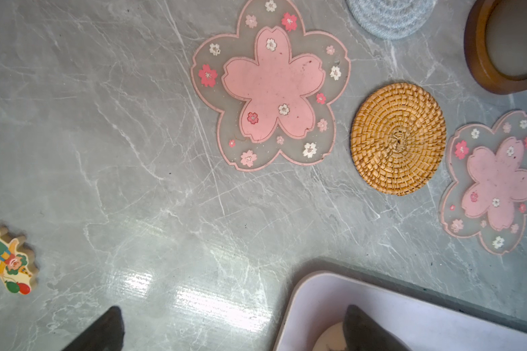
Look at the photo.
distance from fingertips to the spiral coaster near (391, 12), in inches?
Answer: 11.5 in from the fingertips.
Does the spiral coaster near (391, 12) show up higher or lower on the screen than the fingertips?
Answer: In the 2D image, the spiral coaster near (391, 12) appears higher than the fingertips.
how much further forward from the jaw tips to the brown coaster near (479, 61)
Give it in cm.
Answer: Roughly 20.5 cm.
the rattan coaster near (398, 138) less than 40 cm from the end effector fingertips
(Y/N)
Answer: Y
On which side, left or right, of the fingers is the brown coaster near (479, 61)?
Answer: That's right.
